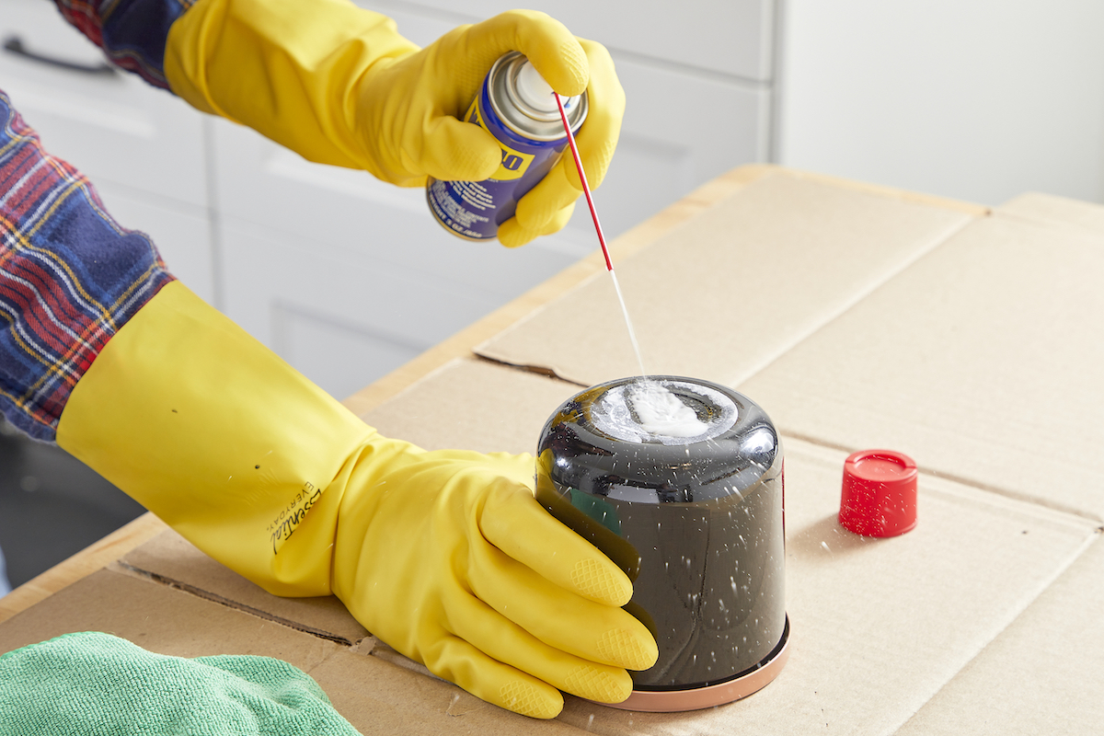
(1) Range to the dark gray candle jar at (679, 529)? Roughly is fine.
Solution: ~72 cm.
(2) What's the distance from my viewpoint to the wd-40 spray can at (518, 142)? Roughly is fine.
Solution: ~82 cm.
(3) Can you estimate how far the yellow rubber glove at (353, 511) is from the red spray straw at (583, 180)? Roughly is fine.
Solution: ~18 cm.
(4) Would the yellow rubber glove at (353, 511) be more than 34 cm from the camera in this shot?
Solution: Yes.
